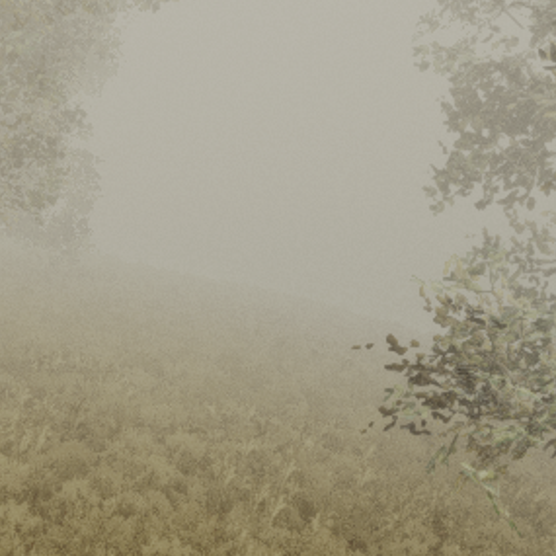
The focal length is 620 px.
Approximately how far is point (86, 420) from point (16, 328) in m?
5.46

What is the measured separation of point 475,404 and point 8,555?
279 inches

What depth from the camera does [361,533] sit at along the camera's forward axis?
8.03m

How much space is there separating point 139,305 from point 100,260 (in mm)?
15689

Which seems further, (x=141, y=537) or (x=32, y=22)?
(x=32, y=22)

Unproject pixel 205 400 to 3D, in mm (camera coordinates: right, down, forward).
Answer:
(-1391, 2361, 11599)

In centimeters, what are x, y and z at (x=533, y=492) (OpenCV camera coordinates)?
(454, 392, 1151)

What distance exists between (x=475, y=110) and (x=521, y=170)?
1.52m

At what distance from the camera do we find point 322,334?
29310mm

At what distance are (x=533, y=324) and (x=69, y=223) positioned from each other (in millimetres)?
19144

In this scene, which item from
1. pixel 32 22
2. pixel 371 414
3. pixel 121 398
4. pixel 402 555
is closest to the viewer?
pixel 402 555

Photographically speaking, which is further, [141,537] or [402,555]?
[402,555]

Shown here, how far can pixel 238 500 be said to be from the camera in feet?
27.3

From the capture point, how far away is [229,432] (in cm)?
1085

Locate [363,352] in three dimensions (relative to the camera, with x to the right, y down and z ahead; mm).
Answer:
(3415, 3197, 26332)

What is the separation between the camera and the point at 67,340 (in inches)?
568

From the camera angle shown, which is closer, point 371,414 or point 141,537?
point 141,537

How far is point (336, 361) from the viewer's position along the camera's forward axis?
21.3 meters

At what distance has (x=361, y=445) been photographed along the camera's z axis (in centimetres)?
1136

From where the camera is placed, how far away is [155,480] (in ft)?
25.6

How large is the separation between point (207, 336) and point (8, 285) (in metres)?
6.70

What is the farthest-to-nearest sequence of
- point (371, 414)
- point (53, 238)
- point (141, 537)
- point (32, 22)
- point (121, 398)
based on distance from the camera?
1. point (53, 238)
2. point (371, 414)
3. point (32, 22)
4. point (121, 398)
5. point (141, 537)
